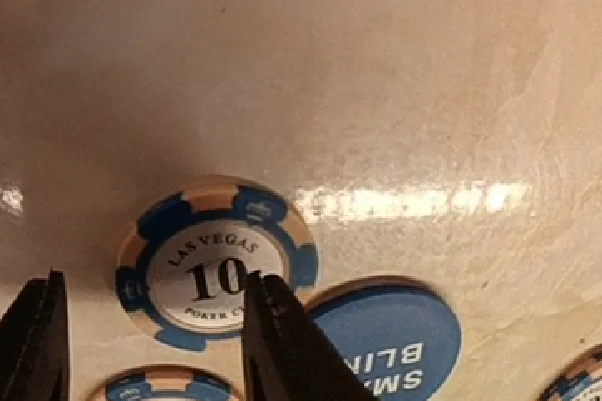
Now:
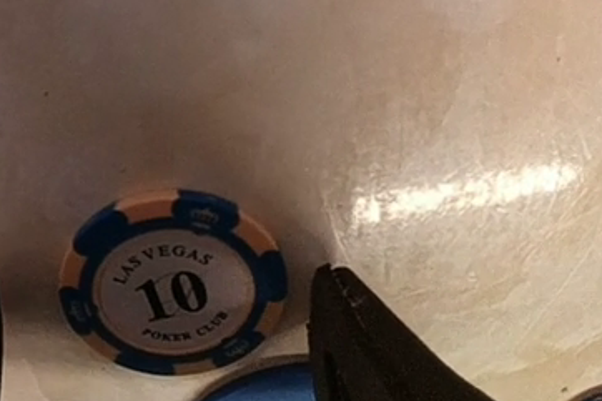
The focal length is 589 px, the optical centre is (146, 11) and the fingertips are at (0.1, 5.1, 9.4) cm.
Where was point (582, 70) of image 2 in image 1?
out of view
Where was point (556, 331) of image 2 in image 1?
[584, 281]
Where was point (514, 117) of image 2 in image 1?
[581, 77]
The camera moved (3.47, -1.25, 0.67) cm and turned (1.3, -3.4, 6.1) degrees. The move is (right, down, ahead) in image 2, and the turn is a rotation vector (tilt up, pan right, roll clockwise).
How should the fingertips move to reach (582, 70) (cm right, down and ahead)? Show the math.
Match in image 1: out of view, so can't triangulate
Depth ≈ 8.6 cm
Right of the camera ≈ 7.9 cm
Down from the camera ≈ 1.1 cm
From the fingertips = (right, down, depth) - fingertips = (7.9, 1.1, 8.6) - (0.1, 5.1, 9.4) = (7.8, -4.0, -0.8) cm
Between the fingers? no
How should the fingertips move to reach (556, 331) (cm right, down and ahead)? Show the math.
Match in image 1: (584, 281)
Lens distortion: too large to triangulate
Depth ≈ 9.5 cm
Right of the camera ≈ 9.2 cm
Down from the camera ≈ 7.2 cm
From the fingertips = (right, down, depth) - fingertips = (9.2, 7.2, 9.5) - (0.1, 5.1, 9.4) = (9.1, 2.1, 0.1) cm
Between the fingers? no
